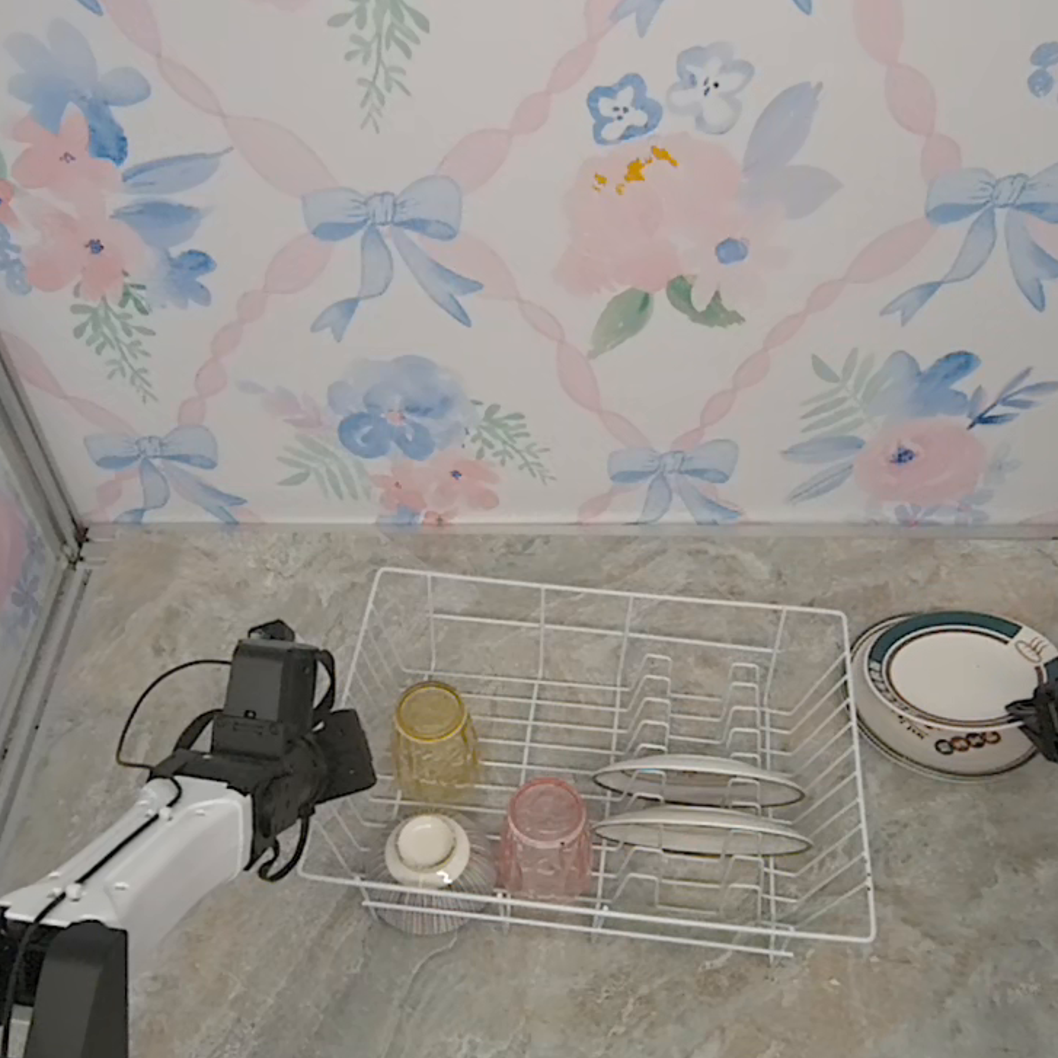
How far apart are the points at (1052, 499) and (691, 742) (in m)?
0.548
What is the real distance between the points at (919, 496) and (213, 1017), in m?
0.916
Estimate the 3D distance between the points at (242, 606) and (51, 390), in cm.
29.0
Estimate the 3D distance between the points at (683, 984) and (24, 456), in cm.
84.9
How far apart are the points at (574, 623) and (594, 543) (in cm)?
12.3
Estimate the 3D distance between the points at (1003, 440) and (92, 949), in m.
1.054
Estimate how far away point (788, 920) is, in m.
0.933
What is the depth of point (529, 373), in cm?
110.5
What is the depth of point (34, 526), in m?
1.210
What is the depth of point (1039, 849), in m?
0.984
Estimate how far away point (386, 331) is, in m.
1.068
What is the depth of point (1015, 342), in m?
1.078
